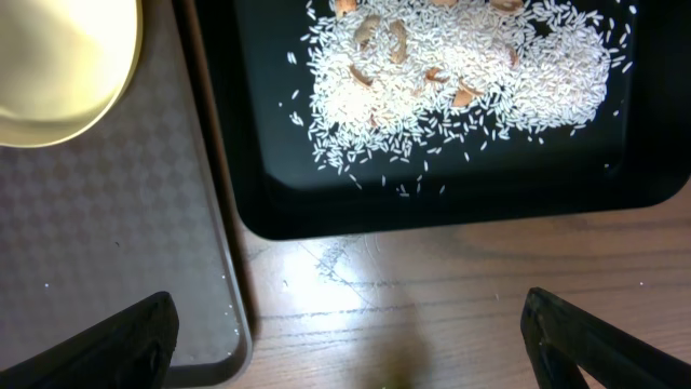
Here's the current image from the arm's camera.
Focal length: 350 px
finger-to-black tray at pixel column 618, row 168 gap - 24 centimeters
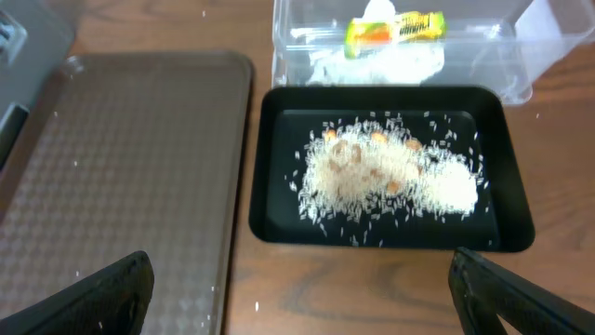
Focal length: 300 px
finger-to-black tray at pixel column 496, row 229 gap - 31 centimeters
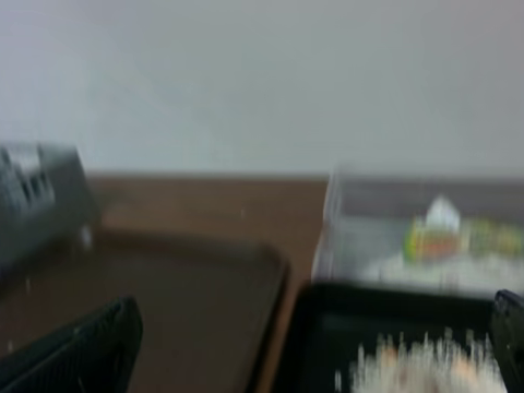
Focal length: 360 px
finger-to-black tray at pixel column 346, row 314 gap - 25 centimeters
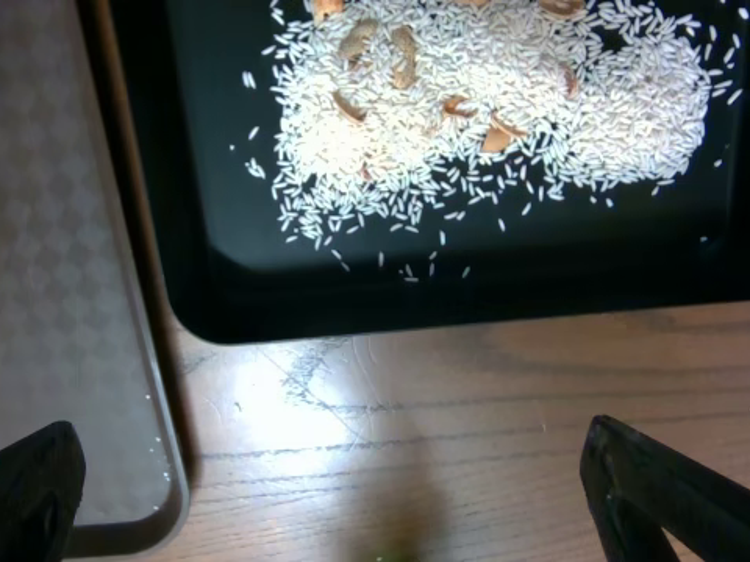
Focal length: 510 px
finger-to-black tray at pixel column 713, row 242 gap - 24 centimeters
